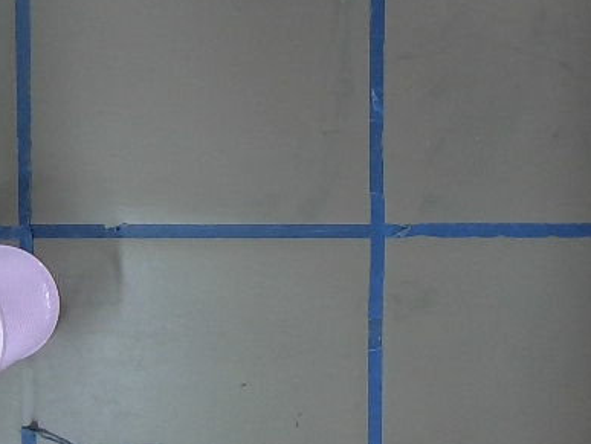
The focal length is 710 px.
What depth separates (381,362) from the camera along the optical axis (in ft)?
1.648

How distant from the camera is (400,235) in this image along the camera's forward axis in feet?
1.626

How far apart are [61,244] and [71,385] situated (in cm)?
10.0

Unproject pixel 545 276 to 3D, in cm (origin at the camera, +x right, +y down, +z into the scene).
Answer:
(17.6, 3.9, 49.5)

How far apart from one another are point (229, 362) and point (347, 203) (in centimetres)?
14.0

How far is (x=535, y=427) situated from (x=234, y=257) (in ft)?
0.809

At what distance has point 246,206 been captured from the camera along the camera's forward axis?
0.497 m

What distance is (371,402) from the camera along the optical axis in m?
0.504

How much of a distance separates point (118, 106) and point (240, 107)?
3.32 inches

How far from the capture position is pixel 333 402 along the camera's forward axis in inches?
19.89

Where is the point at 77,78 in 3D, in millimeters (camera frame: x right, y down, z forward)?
(-150, -99, 495)

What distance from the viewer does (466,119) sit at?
0.489 metres

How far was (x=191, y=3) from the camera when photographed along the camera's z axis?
48.9 centimetres

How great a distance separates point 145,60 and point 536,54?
269mm

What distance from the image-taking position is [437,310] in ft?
1.636

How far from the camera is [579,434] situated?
50.2 cm

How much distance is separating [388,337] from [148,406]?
17.7 cm

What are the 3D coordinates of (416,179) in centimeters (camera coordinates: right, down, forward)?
(8.4, -3.0, 49.3)
